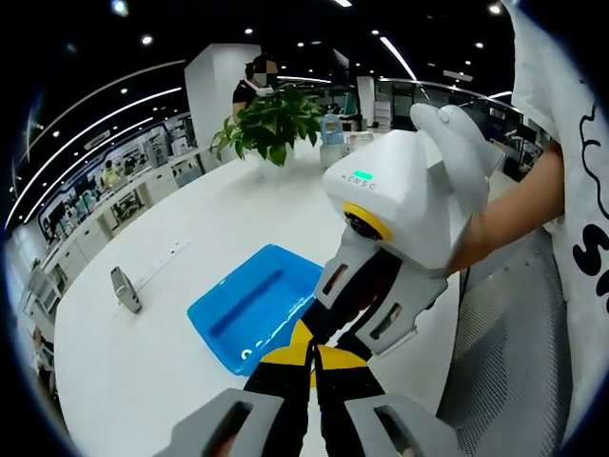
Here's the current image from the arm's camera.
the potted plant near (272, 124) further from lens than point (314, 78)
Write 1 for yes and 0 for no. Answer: 0
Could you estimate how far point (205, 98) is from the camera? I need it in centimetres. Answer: Roughly 200.7 centimetres
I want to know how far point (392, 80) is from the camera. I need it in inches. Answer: Roughly 138.1 inches
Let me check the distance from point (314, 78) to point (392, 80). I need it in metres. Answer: Roughly 2.018 metres
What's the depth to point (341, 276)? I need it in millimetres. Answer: Roughly 140 millimetres
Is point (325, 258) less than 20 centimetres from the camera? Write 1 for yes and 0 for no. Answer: 0
